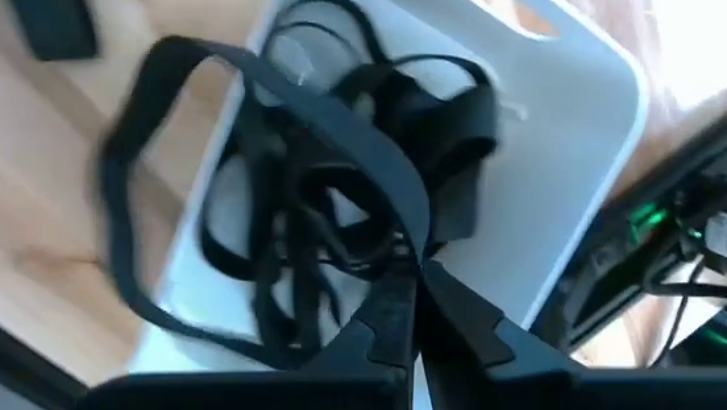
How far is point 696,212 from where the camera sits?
0.861ft

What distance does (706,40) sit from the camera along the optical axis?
0.26 metres

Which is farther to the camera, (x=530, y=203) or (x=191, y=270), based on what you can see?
(x=191, y=270)

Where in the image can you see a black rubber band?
[233, 82]

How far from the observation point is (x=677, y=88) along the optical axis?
26.6 cm

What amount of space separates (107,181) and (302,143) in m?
0.09

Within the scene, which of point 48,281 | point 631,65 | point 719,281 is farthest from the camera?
point 719,281

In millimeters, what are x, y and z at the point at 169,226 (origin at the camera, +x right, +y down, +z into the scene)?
(-89, 10, 198)

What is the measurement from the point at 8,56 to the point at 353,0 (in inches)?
5.26

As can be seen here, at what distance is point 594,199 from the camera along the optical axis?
6.37 inches

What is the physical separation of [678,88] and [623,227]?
97 mm

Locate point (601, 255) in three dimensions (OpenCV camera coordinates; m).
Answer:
(0.150, 0.032, 0.264)

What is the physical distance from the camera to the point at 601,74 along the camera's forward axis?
0.16 m

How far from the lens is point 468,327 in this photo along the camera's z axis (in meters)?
0.07

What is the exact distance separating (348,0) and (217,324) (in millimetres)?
167

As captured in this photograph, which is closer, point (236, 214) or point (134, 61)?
point (134, 61)

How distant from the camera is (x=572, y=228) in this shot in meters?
0.17

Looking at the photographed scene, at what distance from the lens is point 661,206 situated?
27.0 centimetres
